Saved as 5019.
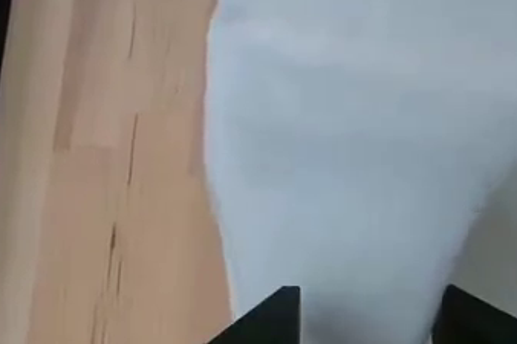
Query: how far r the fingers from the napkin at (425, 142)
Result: 0.067 m.
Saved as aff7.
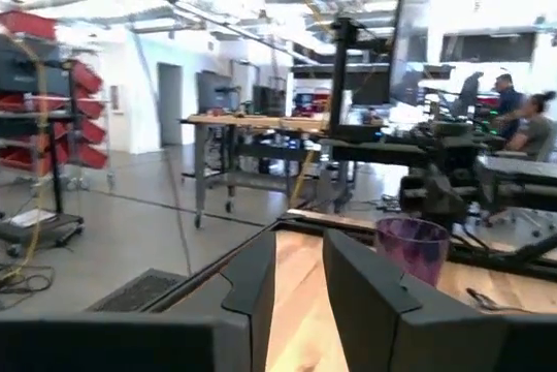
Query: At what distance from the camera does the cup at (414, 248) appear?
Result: 0.397 m.
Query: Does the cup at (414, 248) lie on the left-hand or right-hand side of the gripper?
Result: Right.
